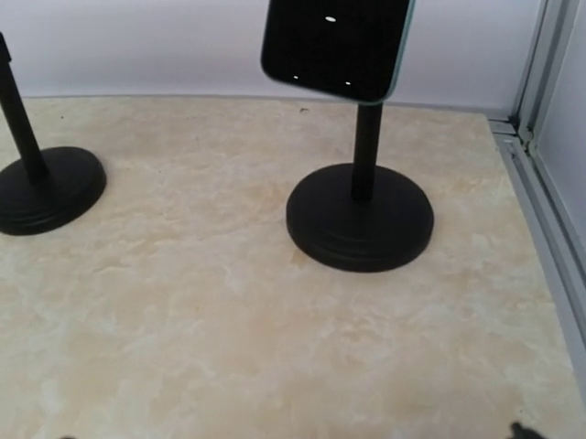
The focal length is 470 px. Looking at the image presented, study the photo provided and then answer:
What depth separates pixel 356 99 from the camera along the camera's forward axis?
8.71 inches

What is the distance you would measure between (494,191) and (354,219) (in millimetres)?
145

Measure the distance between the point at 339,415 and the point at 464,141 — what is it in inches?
12.40

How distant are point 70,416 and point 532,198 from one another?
1.368 ft

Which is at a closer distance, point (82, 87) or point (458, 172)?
point (458, 172)

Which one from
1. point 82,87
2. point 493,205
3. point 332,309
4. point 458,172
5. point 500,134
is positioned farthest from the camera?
point 82,87

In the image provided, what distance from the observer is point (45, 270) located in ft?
1.064

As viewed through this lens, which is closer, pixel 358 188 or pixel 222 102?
pixel 358 188

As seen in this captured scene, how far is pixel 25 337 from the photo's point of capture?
0.278m

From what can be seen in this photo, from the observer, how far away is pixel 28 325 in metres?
0.286

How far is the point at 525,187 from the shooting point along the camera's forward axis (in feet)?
1.410

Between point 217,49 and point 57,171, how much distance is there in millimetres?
239

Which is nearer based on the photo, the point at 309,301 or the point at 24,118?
the point at 309,301

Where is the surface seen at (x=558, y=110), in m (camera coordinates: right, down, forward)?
(0.293, -0.119, 0.456)

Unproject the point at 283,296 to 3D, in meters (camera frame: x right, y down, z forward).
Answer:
(-0.003, 0.051, 0.306)

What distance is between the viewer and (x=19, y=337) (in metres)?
0.278

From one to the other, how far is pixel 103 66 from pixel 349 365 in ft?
1.579

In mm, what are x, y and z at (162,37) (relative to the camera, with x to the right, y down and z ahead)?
(-148, -215, 517)

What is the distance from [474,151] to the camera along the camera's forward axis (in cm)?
43.4

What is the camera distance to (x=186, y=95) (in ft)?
1.853

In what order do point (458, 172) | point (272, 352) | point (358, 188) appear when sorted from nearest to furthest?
point (272, 352), point (358, 188), point (458, 172)

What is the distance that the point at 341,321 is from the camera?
0.290 meters

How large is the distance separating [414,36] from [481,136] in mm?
135
